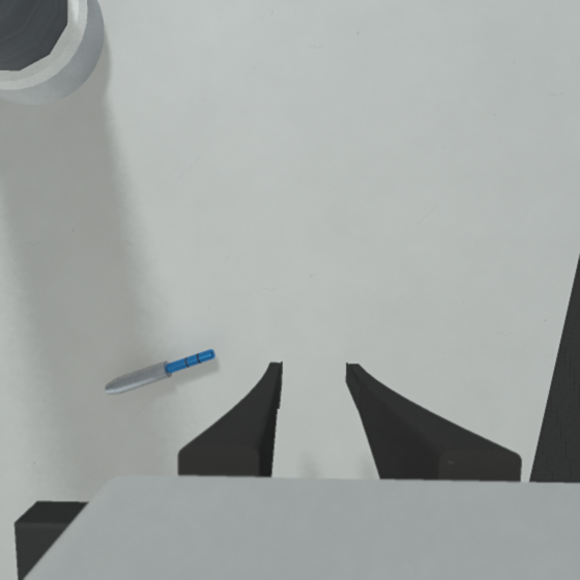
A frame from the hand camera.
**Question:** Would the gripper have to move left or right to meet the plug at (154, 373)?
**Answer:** Left

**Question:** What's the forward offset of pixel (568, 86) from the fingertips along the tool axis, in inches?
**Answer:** About 2.5 inches

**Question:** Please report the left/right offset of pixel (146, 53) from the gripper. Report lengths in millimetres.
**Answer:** 99 millimetres left

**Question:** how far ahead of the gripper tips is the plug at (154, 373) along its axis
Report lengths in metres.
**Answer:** About 0.042 metres

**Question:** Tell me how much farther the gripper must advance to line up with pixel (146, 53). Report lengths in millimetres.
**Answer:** About 61 millimetres

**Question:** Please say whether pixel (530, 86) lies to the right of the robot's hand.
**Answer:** Yes

